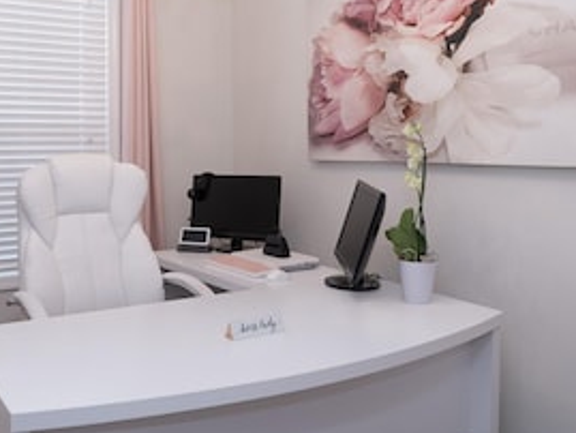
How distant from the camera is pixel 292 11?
334 cm

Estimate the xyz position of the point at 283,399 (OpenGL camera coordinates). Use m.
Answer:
(-0.03, -0.45, -1.70)

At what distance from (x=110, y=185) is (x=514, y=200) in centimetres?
151

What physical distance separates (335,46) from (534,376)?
1.58m

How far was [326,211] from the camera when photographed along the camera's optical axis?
328cm

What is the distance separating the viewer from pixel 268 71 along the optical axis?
354 cm

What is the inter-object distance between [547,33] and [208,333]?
1549mm

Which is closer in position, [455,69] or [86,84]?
[455,69]

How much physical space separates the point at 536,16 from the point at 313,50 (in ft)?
3.68

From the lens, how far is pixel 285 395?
5.46ft

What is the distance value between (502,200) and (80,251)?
159 centimetres

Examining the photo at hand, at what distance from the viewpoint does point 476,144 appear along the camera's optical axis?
2556 millimetres

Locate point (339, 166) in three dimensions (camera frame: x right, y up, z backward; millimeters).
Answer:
(231, 261, -3181)

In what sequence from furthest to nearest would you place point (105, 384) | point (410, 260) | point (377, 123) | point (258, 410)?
point (377, 123) > point (410, 260) > point (258, 410) > point (105, 384)

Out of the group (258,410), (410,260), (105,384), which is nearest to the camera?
(105,384)

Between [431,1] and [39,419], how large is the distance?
2.17m

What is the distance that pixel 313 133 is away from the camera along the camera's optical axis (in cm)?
323

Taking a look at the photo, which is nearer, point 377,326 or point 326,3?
point 377,326

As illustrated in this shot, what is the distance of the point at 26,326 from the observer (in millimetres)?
1790

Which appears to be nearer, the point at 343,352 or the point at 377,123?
the point at 343,352

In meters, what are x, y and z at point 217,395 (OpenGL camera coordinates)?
(-0.16, -0.38, -1.42)

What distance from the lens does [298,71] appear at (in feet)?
11.0

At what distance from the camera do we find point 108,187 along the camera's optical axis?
2387mm
